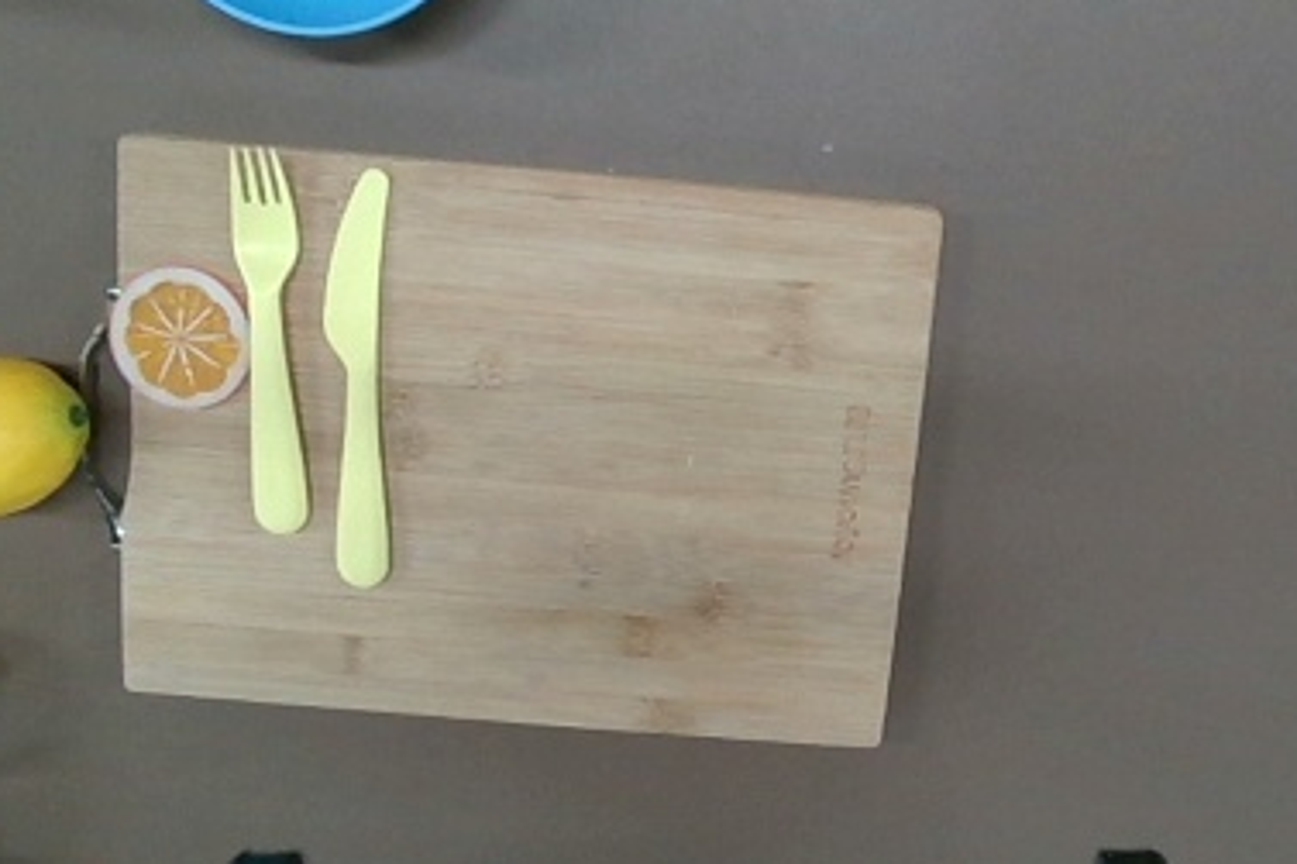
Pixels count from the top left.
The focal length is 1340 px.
- To slide the orange @ [177, 318] to the nearest side edge of the photo, which way should it move, left or right?
= left
- If a camera's view just spans the orange @ [177, 318], would the cutting board @ [651, 387] at that same distance fit inside it too?
= no
- Which should you avoid if you want the larger object, the cutting board @ [651, 387] or the orange @ [177, 318]?
= the orange
